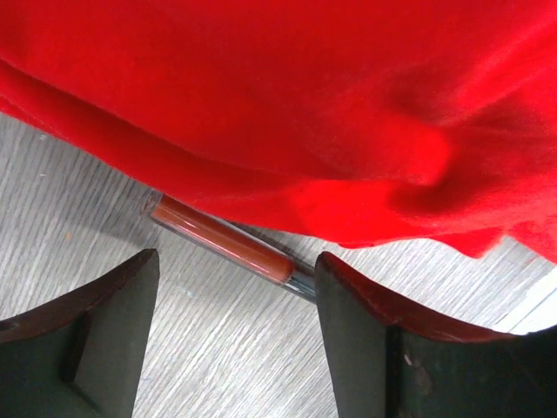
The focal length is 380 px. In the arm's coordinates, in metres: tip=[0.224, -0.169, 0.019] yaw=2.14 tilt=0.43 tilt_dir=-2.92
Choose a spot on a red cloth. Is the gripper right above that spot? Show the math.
Red cloth: pixel (362, 124)
Spot straight below the gripper: (234, 259)
Offset right in the picture ~ 0.016 m
Offset up in the picture ~ 0.067 m
Picture right, in the arm's axes = (cos(yaw), sin(yaw)) = (cos(2.14), sin(2.14)) = (-0.539, 0.842)
Picture up, in the arm's axes = (-sin(yaw), cos(yaw)) = (-0.842, -0.539)
Move = offset right * picture right + offset up * picture up = 0.016 * (-0.539, 0.842) + 0.067 * (-0.842, -0.539) = (-0.065, -0.023) m
New position = tip + move = (0.224, -0.169) + (-0.065, -0.023) = (0.159, -0.192) m
Length of the move = sqrt((-0.065)**2 + (-0.023)**2) = 0.069 m
Lined up (within 0.02 m)? 0.069 >= 0.02, so no
